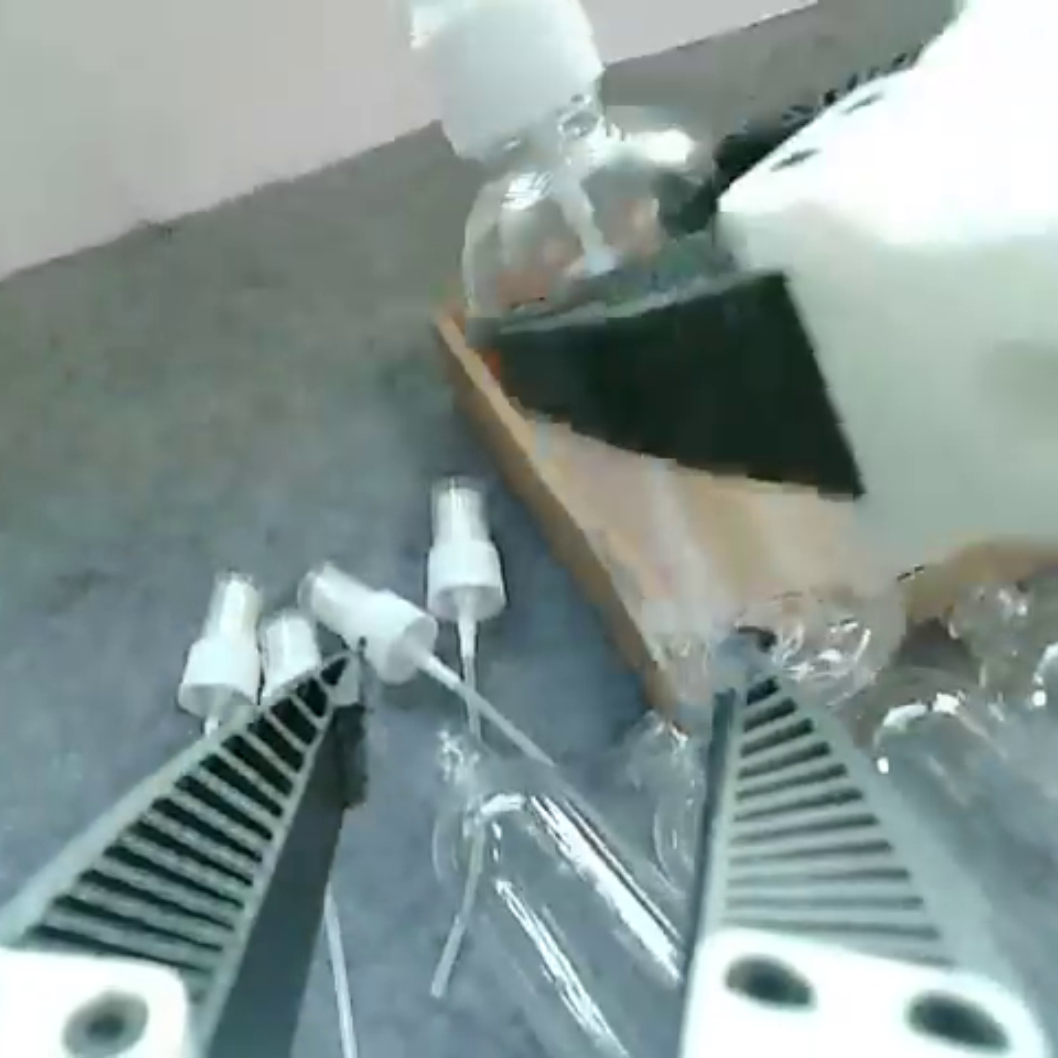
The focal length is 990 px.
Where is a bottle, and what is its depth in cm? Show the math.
Pixel: (578, 915)
Edges: (477, 948), (624, 847)
Span in pixels = sqrt((624 - 477)**2 + (948 - 847)**2) = 178 px
Actual span ~ 4.4 cm
Depth = focal length * actual span / span in pixels = 990 * 4.4 / 178 = 24.5 cm
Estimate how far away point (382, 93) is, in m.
0.451
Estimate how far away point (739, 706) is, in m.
0.111
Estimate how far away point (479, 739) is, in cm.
27.6
